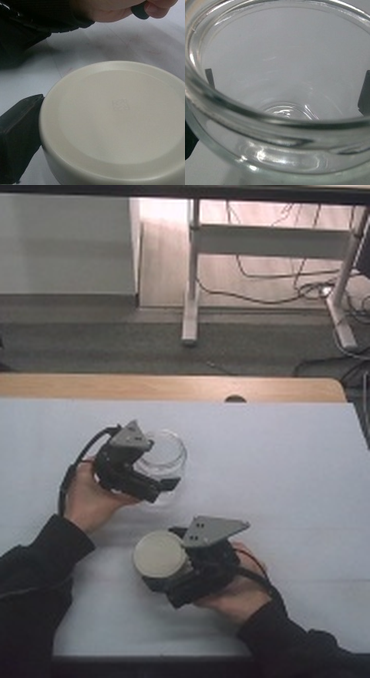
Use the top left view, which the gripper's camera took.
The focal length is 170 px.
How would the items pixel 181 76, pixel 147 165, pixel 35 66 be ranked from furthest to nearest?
pixel 35 66
pixel 181 76
pixel 147 165

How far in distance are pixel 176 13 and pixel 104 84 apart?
0.813ft

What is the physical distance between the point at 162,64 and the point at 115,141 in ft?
0.478

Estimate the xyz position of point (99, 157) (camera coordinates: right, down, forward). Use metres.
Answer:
(0.003, 0.024, 0.061)

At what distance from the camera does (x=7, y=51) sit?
18.7cm

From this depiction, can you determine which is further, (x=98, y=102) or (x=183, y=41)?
(x=183, y=41)

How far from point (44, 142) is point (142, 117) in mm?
42

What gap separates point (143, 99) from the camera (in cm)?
7.8

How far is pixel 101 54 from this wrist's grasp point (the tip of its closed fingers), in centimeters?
11.1

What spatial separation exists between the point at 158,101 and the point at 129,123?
0.74 inches

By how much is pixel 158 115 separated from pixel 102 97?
0.089 feet

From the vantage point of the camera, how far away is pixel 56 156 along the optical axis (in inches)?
2.48

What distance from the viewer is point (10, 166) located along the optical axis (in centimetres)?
6.3

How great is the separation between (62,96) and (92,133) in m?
0.026

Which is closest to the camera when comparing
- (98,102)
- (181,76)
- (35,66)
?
(98,102)

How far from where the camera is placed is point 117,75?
91 millimetres

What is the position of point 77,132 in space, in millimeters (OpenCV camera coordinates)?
(-6, 16, 69)

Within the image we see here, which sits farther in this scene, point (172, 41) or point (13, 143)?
point (172, 41)

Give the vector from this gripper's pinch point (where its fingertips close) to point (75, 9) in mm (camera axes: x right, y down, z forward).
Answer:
(-33, -89, 55)

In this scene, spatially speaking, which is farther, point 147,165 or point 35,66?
point 35,66

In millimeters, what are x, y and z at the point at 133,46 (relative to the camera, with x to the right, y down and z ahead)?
(53, -59, 211)

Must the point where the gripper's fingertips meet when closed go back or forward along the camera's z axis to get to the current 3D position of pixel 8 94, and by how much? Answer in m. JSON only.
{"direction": "forward", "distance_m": 0.068}

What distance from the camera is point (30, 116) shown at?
0.075 metres

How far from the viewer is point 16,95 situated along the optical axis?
17.8cm

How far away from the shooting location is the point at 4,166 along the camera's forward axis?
0.063 metres

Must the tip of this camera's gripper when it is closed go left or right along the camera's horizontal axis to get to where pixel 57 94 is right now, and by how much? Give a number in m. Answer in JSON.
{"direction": "left", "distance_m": 0.034}

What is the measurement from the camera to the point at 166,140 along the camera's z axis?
6.4 centimetres
